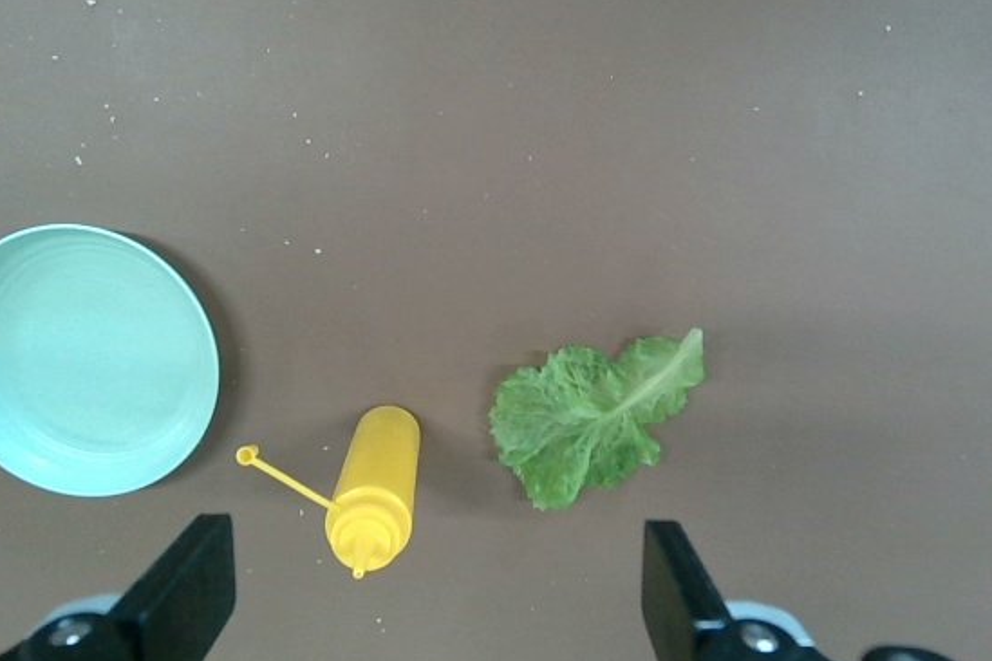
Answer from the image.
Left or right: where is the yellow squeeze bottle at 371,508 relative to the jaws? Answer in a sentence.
Aligning the TCP with the yellow squeeze bottle at 371,508 requires a shift to the left.
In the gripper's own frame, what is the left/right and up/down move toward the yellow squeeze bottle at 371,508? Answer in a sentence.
To line the gripper up with the yellow squeeze bottle at 371,508 in its own frame, it should move 5.1 cm left and 8.6 cm down.
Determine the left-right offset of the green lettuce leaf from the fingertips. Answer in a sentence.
The TCP must translate sideways to align with the green lettuce leaf, by 7.2 cm right.
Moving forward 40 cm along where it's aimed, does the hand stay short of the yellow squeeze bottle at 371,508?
No
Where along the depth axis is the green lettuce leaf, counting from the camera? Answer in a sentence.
Relative to the camera, the green lettuce leaf sits at a depth of 50.0 cm.
